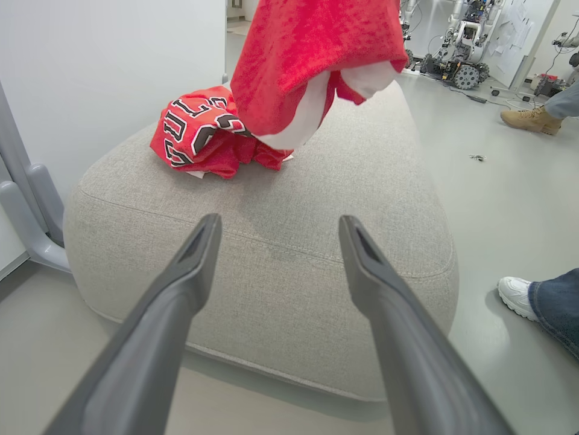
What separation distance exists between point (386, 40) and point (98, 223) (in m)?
0.398

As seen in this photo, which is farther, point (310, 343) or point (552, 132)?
point (552, 132)

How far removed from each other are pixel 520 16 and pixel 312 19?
3353mm

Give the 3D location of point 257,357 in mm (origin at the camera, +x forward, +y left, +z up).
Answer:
(430, 47, -210)

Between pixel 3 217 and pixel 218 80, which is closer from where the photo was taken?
pixel 3 217

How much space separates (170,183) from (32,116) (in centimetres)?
43.5

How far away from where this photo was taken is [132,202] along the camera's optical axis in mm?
382

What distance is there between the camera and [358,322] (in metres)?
0.348

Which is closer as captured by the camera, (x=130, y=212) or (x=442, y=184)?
(x=130, y=212)

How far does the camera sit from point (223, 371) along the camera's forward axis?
1.785 ft

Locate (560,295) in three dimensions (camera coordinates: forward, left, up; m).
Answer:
(0.683, -0.637, -0.183)

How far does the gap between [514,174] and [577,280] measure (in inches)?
37.44

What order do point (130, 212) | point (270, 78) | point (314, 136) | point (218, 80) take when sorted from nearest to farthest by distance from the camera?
point (270, 78)
point (130, 212)
point (314, 136)
point (218, 80)

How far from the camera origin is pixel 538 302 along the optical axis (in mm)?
704

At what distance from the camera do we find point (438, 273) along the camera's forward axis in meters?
0.353

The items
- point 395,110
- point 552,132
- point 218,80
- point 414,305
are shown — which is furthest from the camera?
point 552,132

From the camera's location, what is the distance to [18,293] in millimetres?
602

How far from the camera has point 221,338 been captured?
1.391 ft

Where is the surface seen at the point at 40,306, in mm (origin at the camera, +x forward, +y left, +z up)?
(586, 544, -194)

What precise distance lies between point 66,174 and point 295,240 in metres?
0.645

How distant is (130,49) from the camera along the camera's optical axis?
76.0 centimetres

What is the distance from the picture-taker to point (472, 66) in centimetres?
285.4

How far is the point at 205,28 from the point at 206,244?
1230mm
